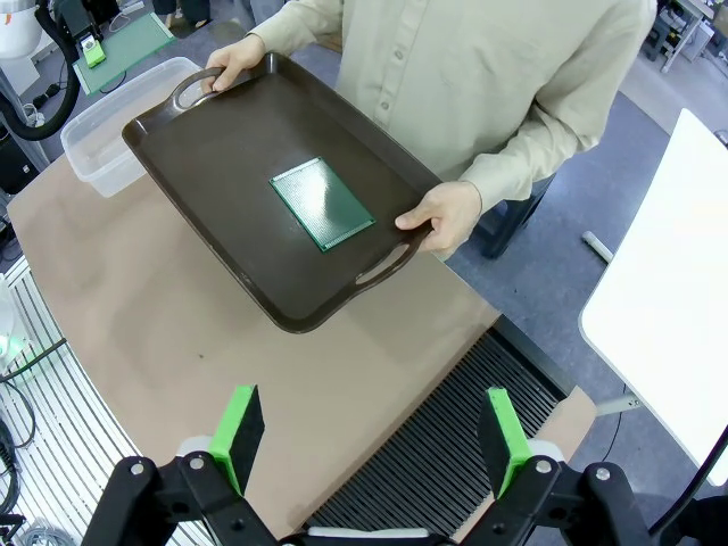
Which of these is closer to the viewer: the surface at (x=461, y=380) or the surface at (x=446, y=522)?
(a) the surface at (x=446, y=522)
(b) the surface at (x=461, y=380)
(a) the surface at (x=446, y=522)
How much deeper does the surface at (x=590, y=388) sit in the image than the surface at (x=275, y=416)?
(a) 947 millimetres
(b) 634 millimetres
(a) 947 millimetres
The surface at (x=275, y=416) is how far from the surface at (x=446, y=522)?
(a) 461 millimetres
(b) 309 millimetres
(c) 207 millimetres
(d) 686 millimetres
(b) 309 millimetres
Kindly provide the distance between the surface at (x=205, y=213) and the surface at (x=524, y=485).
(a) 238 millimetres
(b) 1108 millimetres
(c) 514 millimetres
(c) 514 millimetres
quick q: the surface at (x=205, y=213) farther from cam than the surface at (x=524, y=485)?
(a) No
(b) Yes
(b) Yes
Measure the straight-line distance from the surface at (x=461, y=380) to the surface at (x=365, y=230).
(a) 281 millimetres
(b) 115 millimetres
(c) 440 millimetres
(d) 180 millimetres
(a) 281 millimetres
